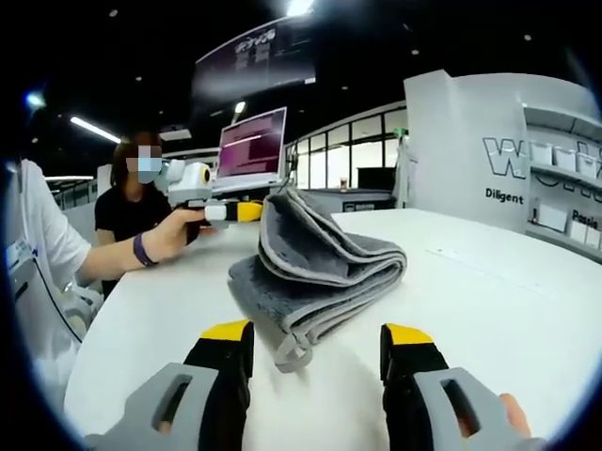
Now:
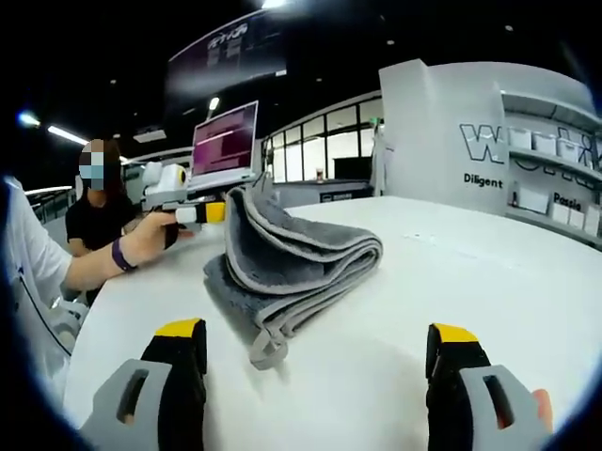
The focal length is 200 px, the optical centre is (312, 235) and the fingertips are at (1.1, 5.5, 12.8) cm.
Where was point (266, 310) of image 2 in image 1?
[294, 314]
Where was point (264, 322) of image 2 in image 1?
[291, 327]
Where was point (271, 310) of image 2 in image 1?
[299, 315]
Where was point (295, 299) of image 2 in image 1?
[322, 305]
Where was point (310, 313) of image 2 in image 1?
[335, 322]
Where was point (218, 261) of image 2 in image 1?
[247, 263]
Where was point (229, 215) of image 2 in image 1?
[266, 214]
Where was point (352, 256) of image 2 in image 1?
[377, 265]
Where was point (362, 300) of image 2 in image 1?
[384, 313]
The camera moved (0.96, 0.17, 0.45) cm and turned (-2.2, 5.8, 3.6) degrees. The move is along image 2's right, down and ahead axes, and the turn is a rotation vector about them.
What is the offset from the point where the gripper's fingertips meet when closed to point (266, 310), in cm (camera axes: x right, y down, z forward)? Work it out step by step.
Same point in image 1: (294, 314)
Lens distortion: too large to triangulate
Estimated depth ≈ 14.1 cm
Right of the camera ≈ -3.5 cm
Down from the camera ≈ 5.7 cm
From the fingertips = (right, down, depth) − fingertips = (-3.5, 5.7, 14.1) − (1.1, 5.5, 12.8) = (-4.6, 0.2, 1.3) cm
Is that point where the fingertips would close? maybe
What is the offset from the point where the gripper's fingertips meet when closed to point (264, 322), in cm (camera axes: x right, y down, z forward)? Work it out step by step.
Same point in image 1: (291, 327)
Lens distortion: too large to triangulate
Estimated depth ≈ 13.8 cm
Right of the camera ≈ -3.6 cm
Down from the camera ≈ 6.7 cm
From the fingertips = (right, down, depth) − fingertips = (-3.6, 6.7, 13.8) − (1.1, 5.5, 12.8) = (-4.7, 1.2, 1.0) cm
Is that point where the fingertips would close? maybe
